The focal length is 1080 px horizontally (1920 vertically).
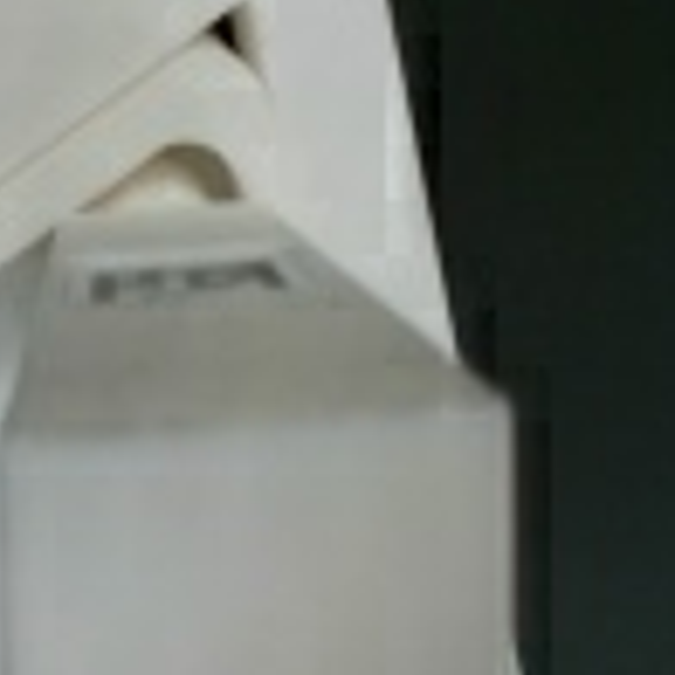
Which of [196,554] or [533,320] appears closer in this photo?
[196,554]

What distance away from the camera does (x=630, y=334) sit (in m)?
0.22

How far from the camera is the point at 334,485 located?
6.9 centimetres

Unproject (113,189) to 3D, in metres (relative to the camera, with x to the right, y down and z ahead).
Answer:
(-0.035, -0.013, 0.169)

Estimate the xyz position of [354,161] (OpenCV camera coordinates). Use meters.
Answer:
(0.003, -0.016, 0.174)

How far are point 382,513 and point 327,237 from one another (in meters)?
0.11

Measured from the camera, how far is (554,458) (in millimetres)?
223

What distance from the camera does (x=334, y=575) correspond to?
2.72 inches

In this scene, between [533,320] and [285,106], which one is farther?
[533,320]

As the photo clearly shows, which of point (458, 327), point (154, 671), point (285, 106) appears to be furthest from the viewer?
point (458, 327)

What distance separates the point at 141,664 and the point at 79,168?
4.10 inches

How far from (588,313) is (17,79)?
4.55 inches

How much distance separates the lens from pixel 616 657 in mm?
233

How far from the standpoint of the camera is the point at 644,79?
0.711ft

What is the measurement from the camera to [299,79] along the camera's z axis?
0.559 ft

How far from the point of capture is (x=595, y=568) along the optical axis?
9.01 inches

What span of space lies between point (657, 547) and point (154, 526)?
183mm

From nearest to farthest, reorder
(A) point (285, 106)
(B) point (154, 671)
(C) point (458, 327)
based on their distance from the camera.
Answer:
(B) point (154, 671) < (A) point (285, 106) < (C) point (458, 327)

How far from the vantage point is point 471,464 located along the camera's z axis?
71 mm

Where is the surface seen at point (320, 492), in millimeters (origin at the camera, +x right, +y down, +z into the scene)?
(-1, 5, 68)

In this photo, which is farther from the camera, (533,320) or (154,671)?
(533,320)

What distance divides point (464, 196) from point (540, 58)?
0.02m
